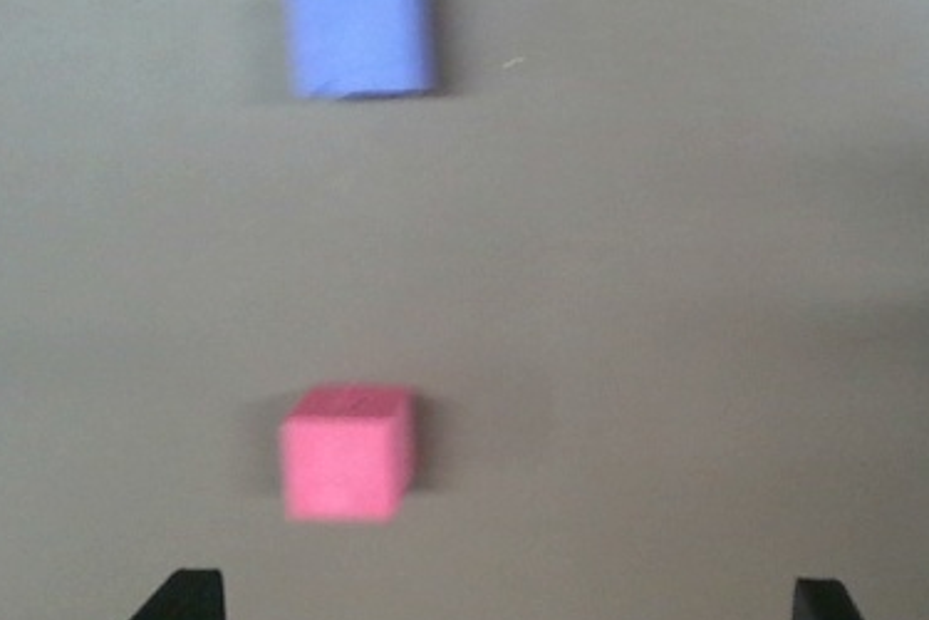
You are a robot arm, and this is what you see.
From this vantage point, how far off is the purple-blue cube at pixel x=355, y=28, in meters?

Around 0.494 m

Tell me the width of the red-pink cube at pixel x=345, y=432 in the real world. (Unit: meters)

Around 0.076 m

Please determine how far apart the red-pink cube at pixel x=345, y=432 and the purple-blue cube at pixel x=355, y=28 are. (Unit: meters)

Around 0.220 m

